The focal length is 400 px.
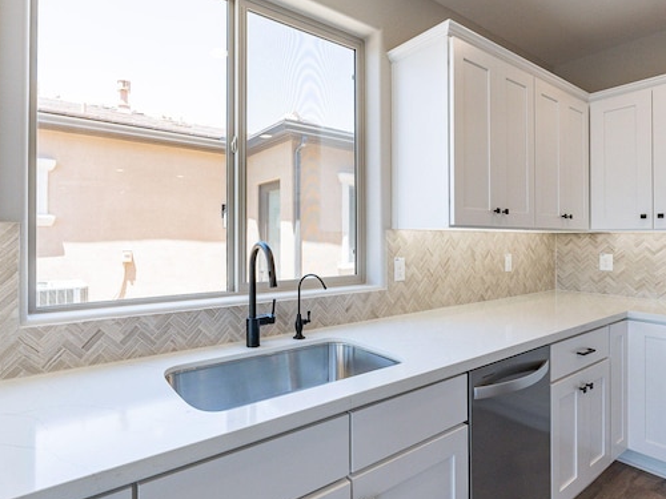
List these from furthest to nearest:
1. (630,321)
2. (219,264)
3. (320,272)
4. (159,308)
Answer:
(630,321) > (320,272) > (219,264) > (159,308)

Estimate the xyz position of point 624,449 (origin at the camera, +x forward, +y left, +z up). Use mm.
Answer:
(2299, -1577, -1092)

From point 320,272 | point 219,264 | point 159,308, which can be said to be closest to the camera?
point 159,308

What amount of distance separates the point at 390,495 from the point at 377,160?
1479mm

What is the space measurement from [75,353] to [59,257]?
1.09 feet

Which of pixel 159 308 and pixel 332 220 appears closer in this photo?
pixel 159 308

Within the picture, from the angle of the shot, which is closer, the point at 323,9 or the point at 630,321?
the point at 323,9

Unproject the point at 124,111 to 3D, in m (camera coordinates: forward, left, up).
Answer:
(1.43, 0.77, 0.51)

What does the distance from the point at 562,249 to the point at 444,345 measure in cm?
224

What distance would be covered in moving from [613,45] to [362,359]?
9.81 feet

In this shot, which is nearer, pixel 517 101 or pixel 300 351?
pixel 300 351

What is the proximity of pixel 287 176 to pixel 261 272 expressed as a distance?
47 centimetres

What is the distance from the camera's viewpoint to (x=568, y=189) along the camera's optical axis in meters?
2.58

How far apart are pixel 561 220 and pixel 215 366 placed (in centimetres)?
220

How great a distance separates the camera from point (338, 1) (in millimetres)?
1893

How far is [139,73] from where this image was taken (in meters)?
1.48

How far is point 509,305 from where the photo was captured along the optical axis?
2520mm

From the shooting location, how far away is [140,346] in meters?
1.30

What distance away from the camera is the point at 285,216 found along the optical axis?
6.05 ft

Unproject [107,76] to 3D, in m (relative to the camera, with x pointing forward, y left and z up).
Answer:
(1.40, 0.81, 0.62)

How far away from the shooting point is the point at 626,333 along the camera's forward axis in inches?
91.6

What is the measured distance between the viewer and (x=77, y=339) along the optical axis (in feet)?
3.87

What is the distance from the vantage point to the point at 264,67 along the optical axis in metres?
1.78
